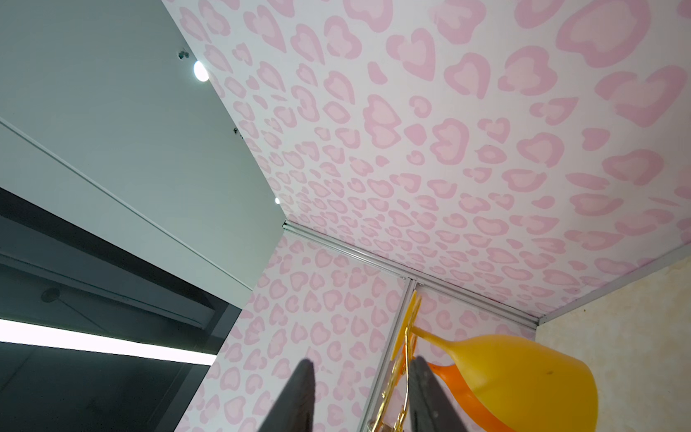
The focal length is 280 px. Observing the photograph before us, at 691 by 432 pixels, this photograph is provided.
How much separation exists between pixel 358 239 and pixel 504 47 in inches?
29.64

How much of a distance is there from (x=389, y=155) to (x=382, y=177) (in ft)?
0.260

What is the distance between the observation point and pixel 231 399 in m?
0.920

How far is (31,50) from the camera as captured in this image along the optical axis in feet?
3.935

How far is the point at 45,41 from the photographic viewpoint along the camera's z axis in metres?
1.229

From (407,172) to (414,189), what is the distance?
5.4 cm

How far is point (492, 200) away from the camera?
1.768 feet

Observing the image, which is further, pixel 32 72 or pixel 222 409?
pixel 32 72

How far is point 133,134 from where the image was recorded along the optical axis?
63.01 inches

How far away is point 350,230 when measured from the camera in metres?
0.977

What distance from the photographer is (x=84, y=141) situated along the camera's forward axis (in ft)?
4.667

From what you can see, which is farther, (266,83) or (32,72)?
(32,72)

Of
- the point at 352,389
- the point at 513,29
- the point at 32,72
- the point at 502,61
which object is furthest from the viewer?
the point at 32,72

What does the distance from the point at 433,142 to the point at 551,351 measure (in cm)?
34.7

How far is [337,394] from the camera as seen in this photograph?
34.39 inches

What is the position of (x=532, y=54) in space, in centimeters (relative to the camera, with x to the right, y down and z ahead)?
(22.1, -17.8, 31.7)

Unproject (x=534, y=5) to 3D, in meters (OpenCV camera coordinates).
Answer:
(0.198, -0.207, 0.282)

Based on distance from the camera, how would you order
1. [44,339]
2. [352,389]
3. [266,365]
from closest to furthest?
[352,389], [266,365], [44,339]

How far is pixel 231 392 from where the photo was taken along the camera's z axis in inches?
36.57

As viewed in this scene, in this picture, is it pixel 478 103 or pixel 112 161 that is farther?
pixel 112 161

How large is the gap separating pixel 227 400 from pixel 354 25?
104.7cm

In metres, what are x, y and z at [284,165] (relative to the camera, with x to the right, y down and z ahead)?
(-0.179, -0.141, 0.838)

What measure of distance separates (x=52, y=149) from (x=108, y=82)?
0.393 m
